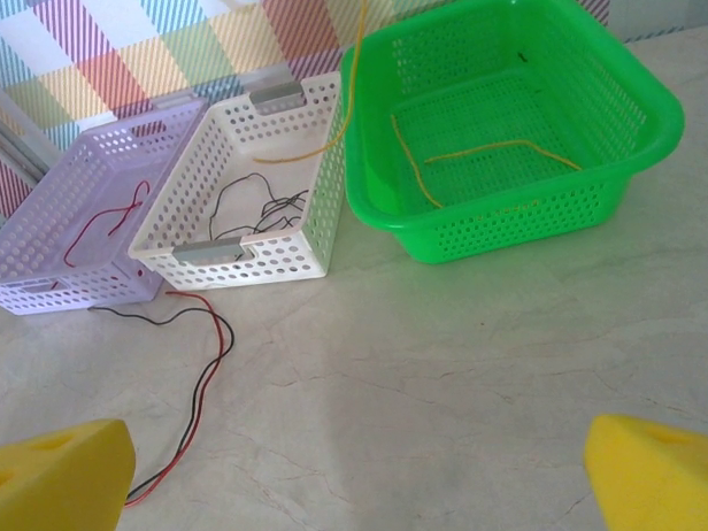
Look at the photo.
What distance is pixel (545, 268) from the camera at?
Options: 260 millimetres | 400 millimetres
400 millimetres
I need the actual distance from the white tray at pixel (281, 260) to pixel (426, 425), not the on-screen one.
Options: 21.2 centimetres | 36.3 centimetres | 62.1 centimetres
21.2 centimetres
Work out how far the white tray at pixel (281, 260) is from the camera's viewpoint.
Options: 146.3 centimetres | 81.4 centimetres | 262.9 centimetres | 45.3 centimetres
45.3 centimetres
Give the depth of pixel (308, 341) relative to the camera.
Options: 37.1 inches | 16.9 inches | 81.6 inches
16.9 inches
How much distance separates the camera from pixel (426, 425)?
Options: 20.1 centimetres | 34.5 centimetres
34.5 centimetres
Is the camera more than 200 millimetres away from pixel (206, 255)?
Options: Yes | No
Yes
